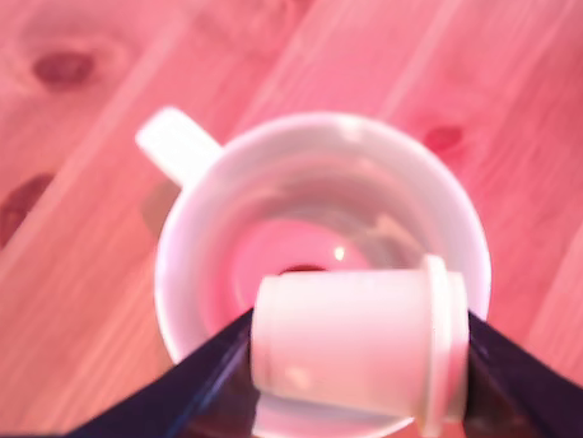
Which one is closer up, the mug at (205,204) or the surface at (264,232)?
mug at (205,204)
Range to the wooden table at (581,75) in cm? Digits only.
23.4
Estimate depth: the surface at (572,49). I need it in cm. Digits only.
23.6
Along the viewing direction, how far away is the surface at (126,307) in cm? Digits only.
21.9
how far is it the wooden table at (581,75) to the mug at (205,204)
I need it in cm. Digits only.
17.6
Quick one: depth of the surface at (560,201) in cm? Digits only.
22.5
